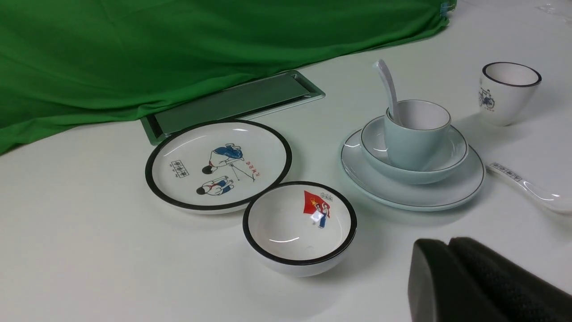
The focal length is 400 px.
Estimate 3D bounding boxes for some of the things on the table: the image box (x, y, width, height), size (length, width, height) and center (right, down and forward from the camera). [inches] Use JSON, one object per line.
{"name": "white bowl", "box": [243, 181, 114, 96], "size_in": [4.4, 4.3, 2.2], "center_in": [0.6, 3.2, 16.7]}
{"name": "white plate", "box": [340, 130, 146, 82], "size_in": [7.2, 4.4, 0.6], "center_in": [6.1, 0.7, 20.7]}

